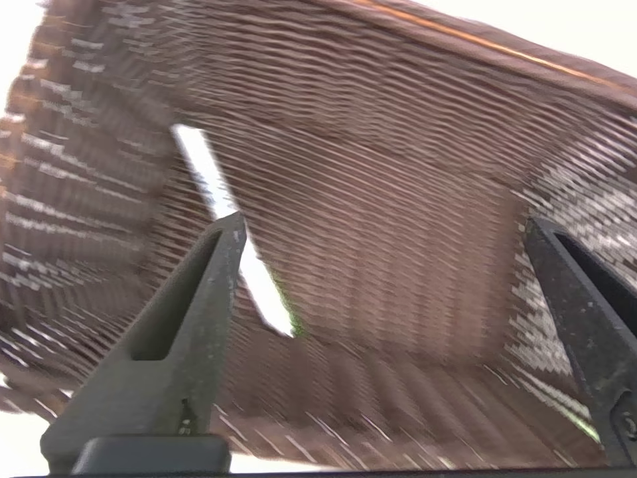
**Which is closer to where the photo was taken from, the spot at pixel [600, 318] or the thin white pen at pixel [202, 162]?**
Looking at the spot at pixel [600, 318] and the thin white pen at pixel [202, 162], the camera sits closer to the spot at pixel [600, 318].

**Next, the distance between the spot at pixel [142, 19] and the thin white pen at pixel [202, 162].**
The real-world distance between the spot at pixel [142, 19] and the thin white pen at pixel [202, 162] is approximately 8.5 cm.

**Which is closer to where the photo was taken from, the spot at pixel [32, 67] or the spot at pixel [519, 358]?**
Comparing the spot at pixel [32, 67] with the spot at pixel [519, 358], the nearer to the camera is the spot at pixel [32, 67].

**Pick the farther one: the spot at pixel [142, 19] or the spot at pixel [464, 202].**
Of the spot at pixel [142, 19] and the spot at pixel [464, 202], the more remote from the camera is the spot at pixel [464, 202].

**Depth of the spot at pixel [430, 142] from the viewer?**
The spot at pixel [430, 142] is at a depth of 27.0 cm.

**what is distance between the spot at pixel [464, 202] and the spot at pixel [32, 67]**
The spot at pixel [464, 202] and the spot at pixel [32, 67] are 24.0 cm apart.

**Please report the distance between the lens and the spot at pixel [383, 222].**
From where the picture was taken, the spot at pixel [383, 222] is about 27.5 cm away.

